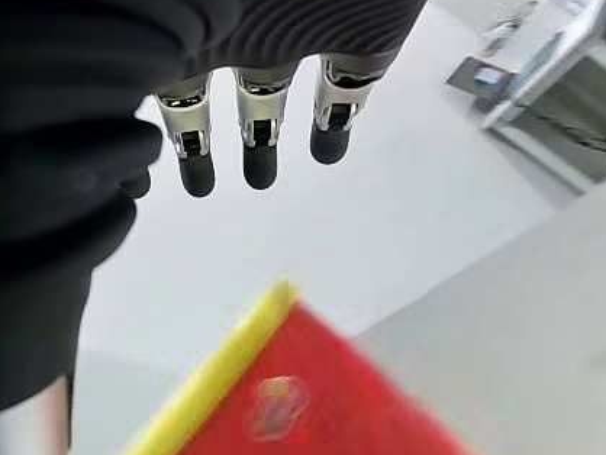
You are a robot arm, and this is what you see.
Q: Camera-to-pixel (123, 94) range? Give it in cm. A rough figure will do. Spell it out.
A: six centimetres
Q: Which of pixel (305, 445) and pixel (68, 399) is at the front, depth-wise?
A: pixel (68, 399)
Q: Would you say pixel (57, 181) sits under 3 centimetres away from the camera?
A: no
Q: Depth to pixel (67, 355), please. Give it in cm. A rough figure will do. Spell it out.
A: six centimetres
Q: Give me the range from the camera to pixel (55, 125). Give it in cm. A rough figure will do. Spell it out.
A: five centimetres
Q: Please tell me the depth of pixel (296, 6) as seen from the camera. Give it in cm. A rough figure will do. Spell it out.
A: eight centimetres
